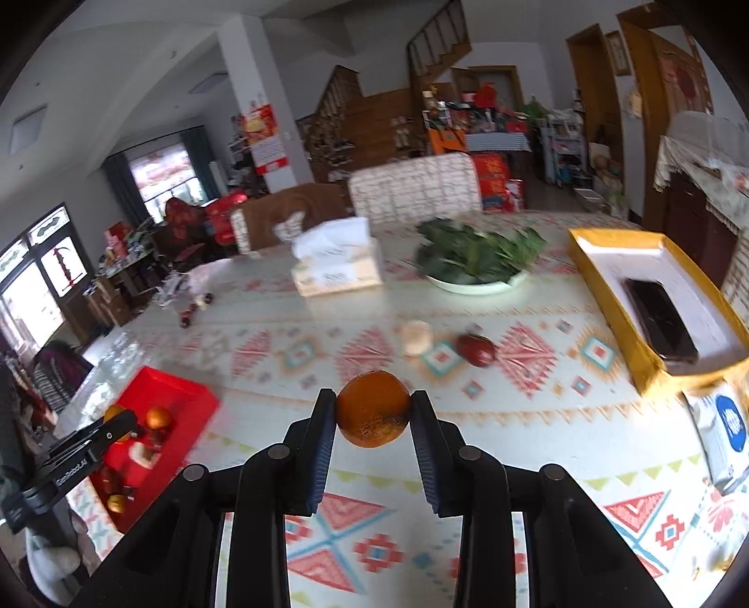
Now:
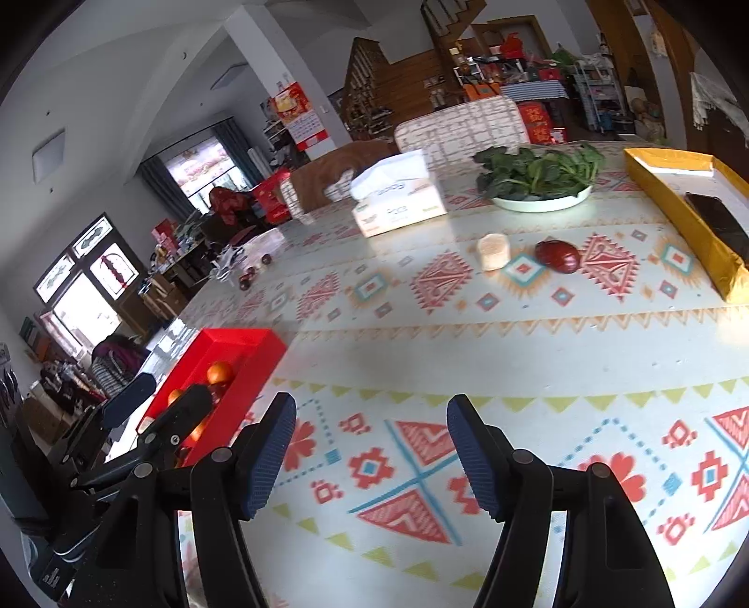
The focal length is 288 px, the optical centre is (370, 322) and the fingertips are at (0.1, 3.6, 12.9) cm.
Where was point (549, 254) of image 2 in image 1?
[467, 347]
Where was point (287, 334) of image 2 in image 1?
[221, 388]
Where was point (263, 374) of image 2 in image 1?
[198, 428]
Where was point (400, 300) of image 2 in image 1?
[324, 374]
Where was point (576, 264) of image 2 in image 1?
[491, 358]
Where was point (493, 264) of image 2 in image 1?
[413, 351]
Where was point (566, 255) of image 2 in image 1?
[482, 350]
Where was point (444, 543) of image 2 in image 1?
[351, 592]
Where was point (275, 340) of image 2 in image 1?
[210, 396]
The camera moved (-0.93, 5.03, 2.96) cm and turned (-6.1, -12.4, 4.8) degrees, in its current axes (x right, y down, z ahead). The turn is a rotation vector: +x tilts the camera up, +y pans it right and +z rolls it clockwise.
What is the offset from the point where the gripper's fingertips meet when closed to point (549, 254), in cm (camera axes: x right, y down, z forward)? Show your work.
Match in image 1: (467, 347)
Lens distortion: too large to triangulate
Estimated depth ≈ 22.1 cm
Right of the camera ≈ 16.4 cm
Down from the camera ≈ -6.3 cm
Offset = (right, down, depth) - fingertips = (16.4, -6.3, 22.1) - (0.1, 3.6, 12.9) = (16.3, -9.9, 9.2) cm
Between the fingers? no
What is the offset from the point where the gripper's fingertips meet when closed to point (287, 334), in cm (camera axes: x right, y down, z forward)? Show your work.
Match in image 1: (221, 388)
Lens distortion: too large to triangulate
Estimated depth ≈ 37.3 cm
Right of the camera ≈ -11.1 cm
Down from the camera ≈ 1.5 cm
Offset = (right, down, depth) - fingertips = (-11.1, 1.5, 37.3) - (0.1, 3.6, 12.9) = (-11.2, -2.1, 24.4) cm
Between the fingers? no
